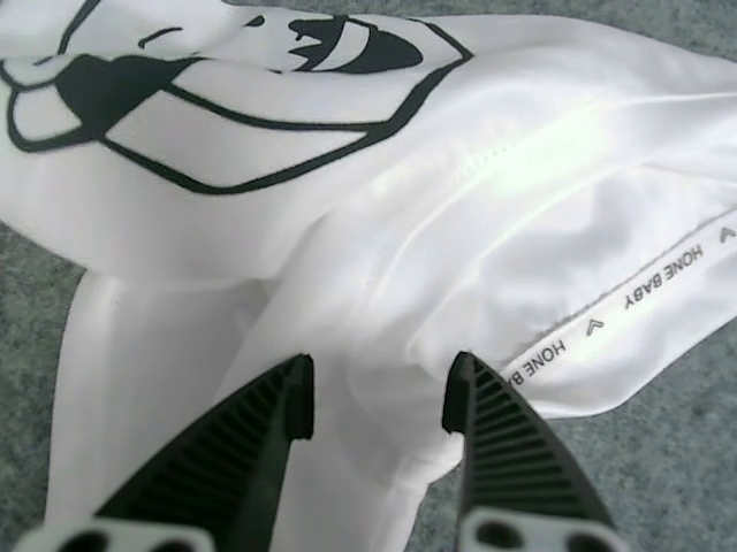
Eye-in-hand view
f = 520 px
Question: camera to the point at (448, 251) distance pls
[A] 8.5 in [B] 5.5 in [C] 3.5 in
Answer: B

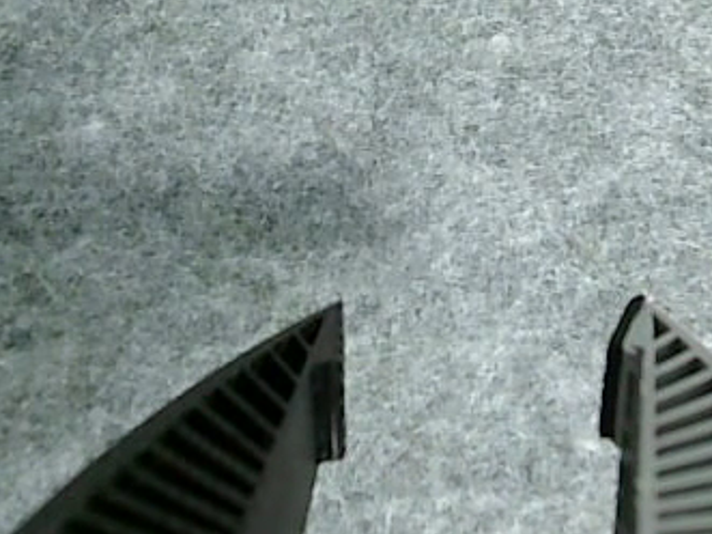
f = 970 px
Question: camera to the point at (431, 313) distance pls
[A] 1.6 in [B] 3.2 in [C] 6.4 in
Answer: C

